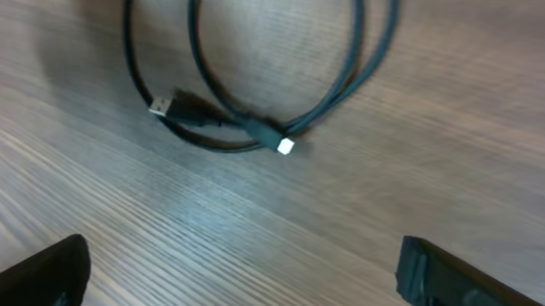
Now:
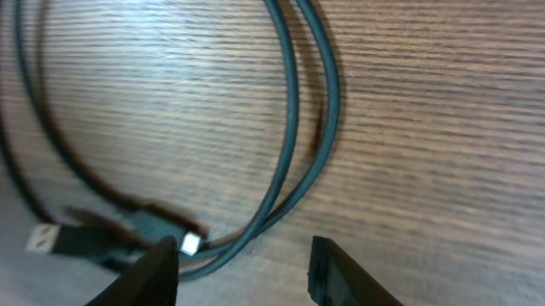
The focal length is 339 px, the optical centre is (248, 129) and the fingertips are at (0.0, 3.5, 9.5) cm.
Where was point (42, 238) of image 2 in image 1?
[160, 105]
